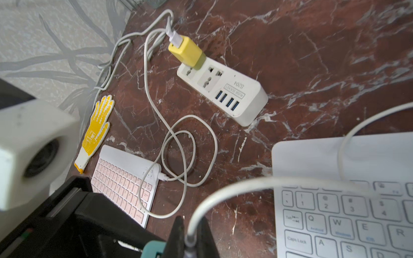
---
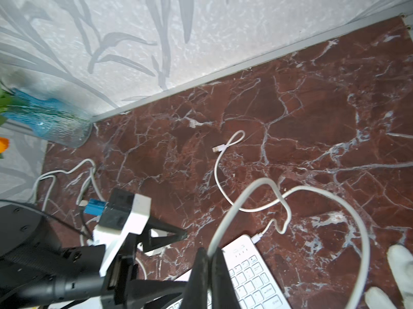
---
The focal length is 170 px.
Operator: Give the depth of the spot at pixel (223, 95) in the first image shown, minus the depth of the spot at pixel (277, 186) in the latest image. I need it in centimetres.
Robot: -9.7 cm
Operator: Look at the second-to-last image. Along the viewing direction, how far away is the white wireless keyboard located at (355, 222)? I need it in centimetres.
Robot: 15.1 cm
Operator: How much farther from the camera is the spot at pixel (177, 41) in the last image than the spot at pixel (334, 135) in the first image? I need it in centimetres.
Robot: 22.3 cm
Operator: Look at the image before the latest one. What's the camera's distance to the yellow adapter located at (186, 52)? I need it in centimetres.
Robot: 23.7 cm
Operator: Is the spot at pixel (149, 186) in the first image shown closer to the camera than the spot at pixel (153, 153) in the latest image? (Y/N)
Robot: Y
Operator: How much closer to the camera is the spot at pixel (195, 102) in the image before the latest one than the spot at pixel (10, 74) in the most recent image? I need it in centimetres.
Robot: 17.2 cm
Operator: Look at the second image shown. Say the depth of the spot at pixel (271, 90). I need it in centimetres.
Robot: 38.5 cm
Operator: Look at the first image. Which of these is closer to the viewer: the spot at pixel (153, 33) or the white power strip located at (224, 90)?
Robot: the white power strip located at (224, 90)
